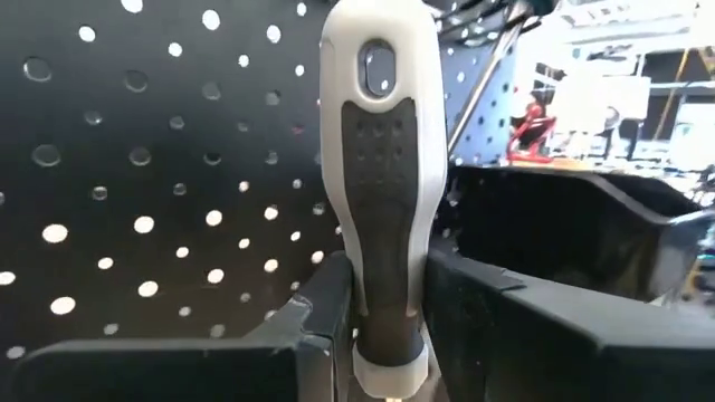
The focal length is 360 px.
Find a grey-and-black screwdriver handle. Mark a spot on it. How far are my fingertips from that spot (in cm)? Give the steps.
Where the fingertips would meet: pixel (394, 267), depth ~ 11.0 cm
Grey-and-black screwdriver handle: pixel (383, 139), depth ~ 8.0 cm
Ahead = object depth - fingertip depth = 8.0 - 11.0 = -3.0 cm
Right of the fingertips ~ -0.5 cm
Down from the fingertips ~ -3.3 cm
Distance = sqrt(ahead**2 + right**2 + down**2) = sqrt((-3.0)**2 + (-0.5)**2 + (-3.3)**2) = 4.5 cm
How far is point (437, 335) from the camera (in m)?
0.090
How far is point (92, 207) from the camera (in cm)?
11.8
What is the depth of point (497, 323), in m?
0.062
